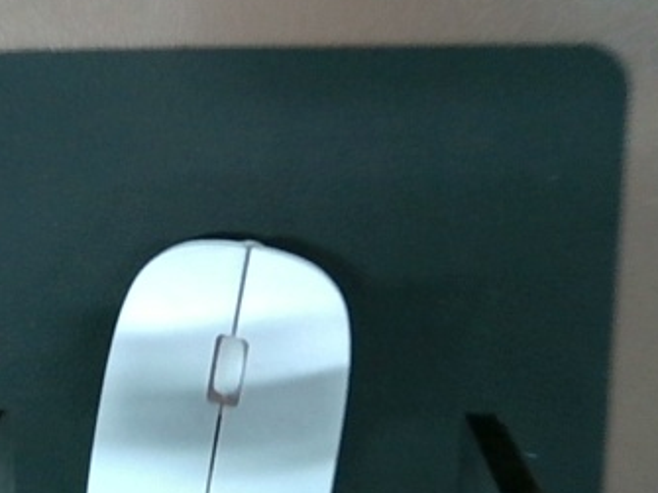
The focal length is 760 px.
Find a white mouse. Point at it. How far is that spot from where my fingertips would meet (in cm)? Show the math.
Where the fingertips would meet: at (235, 455), depth ≈ 16.4 cm
White mouse: at (222, 405), depth ≈ 17.7 cm
Forward = object depth - fingertip depth = 17.7 - 16.4 = 1.3 cm
Right of the fingertips ≈ -0.4 cm
Down from the fingertips ≈ -0.7 cm
Total distance = √(forward² + right² + down²) = √(1.3² + (-0.4)² + (-0.7)²) = 1.5 cm
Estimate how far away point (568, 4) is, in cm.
18.4
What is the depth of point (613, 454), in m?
0.202
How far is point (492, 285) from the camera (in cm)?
19.5
